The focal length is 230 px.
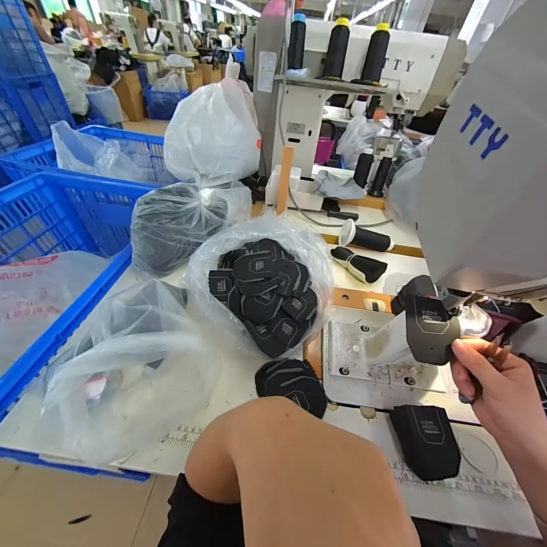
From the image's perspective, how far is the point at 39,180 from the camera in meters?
0.715

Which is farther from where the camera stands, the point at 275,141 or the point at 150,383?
the point at 275,141

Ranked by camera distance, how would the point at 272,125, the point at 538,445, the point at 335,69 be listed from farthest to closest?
1. the point at 272,125
2. the point at 335,69
3. the point at 538,445

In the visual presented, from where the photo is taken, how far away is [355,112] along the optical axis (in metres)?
1.726

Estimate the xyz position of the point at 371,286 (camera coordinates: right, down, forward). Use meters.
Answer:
(0.240, 0.031, 0.560)

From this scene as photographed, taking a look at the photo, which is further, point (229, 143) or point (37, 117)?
point (37, 117)

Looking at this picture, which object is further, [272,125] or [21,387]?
[272,125]

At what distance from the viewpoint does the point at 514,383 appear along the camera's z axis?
9.19 inches

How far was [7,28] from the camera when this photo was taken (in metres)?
1.468

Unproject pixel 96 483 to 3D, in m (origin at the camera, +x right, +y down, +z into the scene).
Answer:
(-0.649, 0.769, 0.841)

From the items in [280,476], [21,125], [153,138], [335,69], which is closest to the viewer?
[280,476]

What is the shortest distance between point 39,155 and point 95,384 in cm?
103.4

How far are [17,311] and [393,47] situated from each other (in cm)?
119.3

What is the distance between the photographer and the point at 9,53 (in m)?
1.500

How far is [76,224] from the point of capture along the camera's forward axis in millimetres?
859

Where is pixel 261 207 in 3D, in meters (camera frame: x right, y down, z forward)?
(-0.039, -0.215, 0.744)

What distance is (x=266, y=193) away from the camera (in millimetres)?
731

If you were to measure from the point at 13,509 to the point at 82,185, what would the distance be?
108.9 centimetres

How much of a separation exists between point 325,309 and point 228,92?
0.697m

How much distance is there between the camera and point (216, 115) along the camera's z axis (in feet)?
2.112

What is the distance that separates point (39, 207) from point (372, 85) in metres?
1.043

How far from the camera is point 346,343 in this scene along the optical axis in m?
0.417

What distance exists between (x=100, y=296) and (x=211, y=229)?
26.3cm
